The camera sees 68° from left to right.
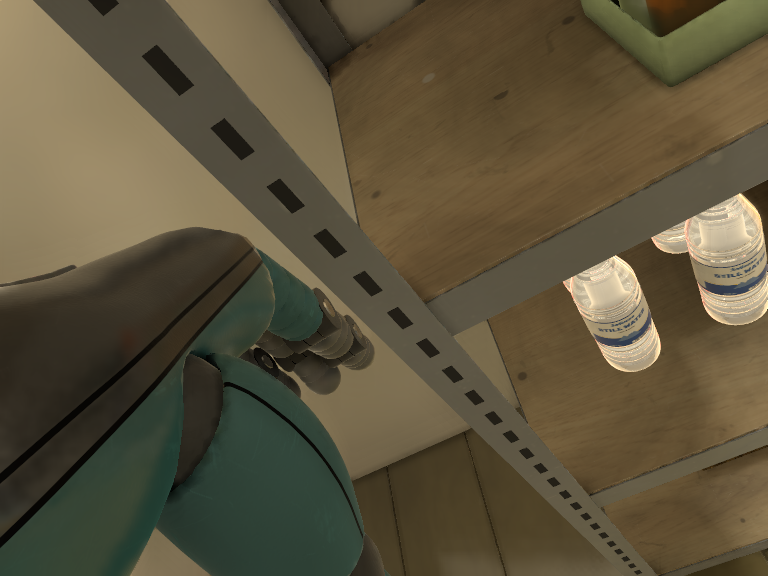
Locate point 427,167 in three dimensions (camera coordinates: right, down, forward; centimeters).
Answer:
(3.3, -9.1, 42.9)

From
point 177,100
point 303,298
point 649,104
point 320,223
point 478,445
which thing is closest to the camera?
point 303,298

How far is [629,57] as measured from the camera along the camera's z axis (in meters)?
0.381

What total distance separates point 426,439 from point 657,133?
1026 millimetres

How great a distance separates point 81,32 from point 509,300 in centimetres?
26.5

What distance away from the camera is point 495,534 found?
1098 millimetres

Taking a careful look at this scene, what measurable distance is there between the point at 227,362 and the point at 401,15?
618 millimetres

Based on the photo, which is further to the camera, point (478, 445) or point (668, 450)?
point (478, 445)

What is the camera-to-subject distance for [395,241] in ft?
1.307

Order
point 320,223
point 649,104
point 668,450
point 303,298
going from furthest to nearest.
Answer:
point 668,450, point 649,104, point 320,223, point 303,298

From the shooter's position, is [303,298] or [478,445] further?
[478,445]

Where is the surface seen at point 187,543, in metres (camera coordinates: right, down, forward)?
(-0.030, 0.039, 0.087)

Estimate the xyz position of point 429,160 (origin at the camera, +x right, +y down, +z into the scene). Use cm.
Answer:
(3.5, -9.7, 43.3)

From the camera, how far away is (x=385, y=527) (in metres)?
1.228

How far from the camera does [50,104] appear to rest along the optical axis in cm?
63.3

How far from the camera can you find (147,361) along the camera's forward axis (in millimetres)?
75

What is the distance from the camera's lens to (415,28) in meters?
0.576

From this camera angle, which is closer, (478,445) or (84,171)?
(84,171)

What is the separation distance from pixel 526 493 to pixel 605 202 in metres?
0.924

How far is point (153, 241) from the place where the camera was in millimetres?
114

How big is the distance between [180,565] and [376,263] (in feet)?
2.632

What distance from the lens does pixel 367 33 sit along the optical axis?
632 mm

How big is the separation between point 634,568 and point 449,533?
0.432 meters
